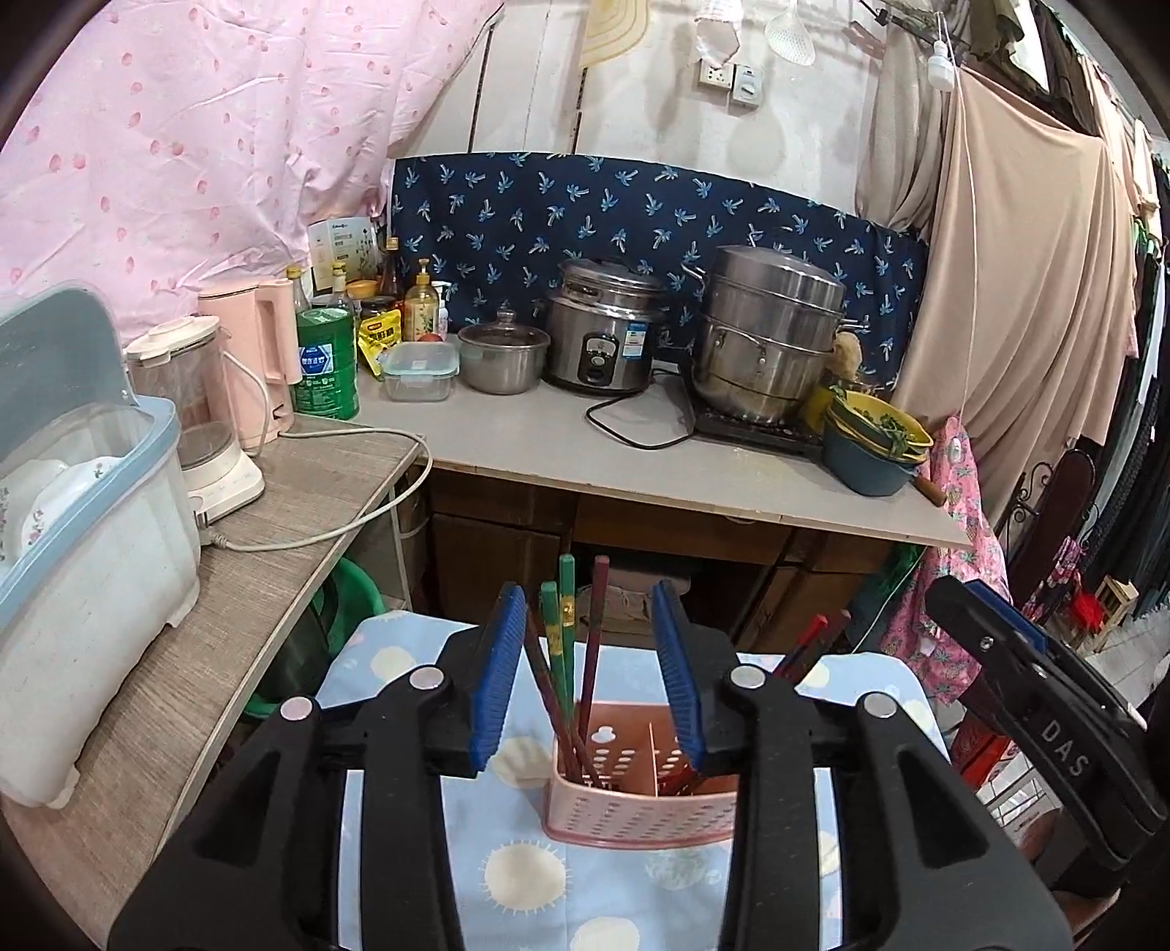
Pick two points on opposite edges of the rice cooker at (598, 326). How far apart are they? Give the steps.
Real size ~ 22.4 cm
Endpoints: (547, 322), (657, 331)
Size in pixels = sqrt((657 - 547)**2 + (331 - 322)**2) = 110 px
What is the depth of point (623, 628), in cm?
117.3
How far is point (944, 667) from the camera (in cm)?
75.8
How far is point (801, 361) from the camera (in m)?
0.752
